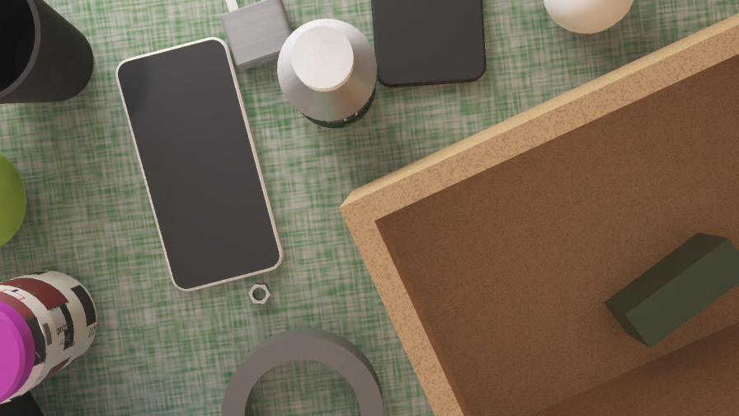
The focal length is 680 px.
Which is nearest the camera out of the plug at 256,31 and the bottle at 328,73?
The bottle
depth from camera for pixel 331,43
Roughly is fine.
Approximately 33 cm
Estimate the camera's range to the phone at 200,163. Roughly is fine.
Approximately 45 cm
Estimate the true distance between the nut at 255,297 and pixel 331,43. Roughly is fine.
Approximately 20 cm
